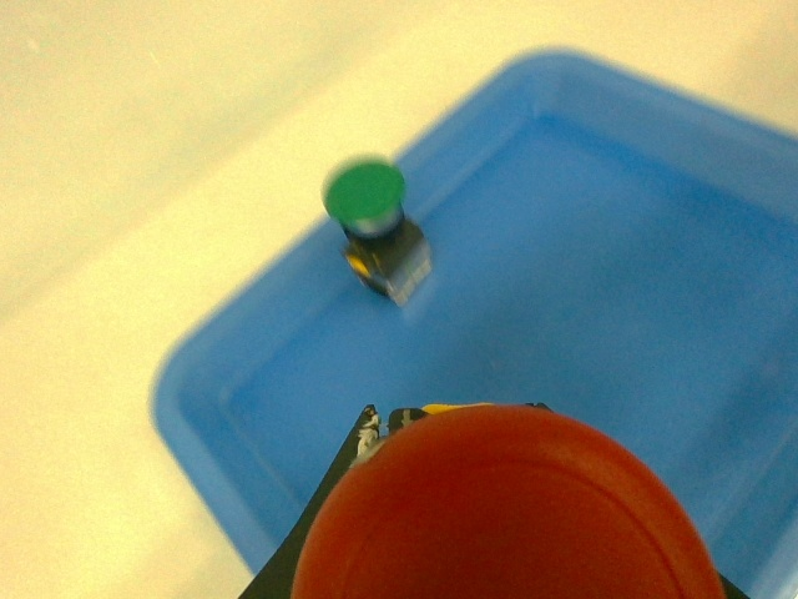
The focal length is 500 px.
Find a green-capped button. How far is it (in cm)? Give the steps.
Position in the image: (364, 196)
Edge pixels: (326, 194), (401, 200)
Size in the image = √((401 - 326)² + (200 - 194)²) = 75 px
Real size ≈ 3.4 cm
Distance = focal length · real size / size in the image = 500 · 3.4 / 75 = 22.7 cm
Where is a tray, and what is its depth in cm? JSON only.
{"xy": [607, 219], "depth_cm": 28.1}
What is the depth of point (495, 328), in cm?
26.0
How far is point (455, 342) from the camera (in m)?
0.261
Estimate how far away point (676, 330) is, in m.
0.244
